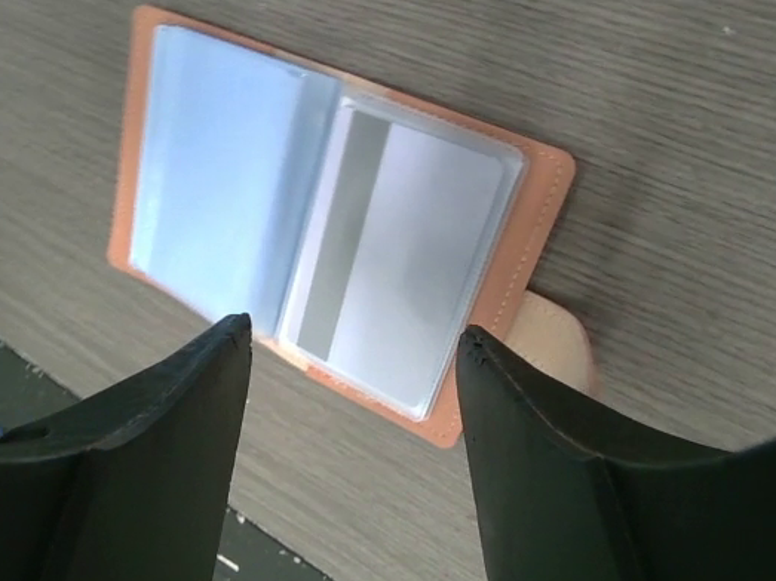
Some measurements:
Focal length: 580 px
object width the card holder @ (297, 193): 0.10 metres
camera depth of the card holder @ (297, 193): 0.19 metres
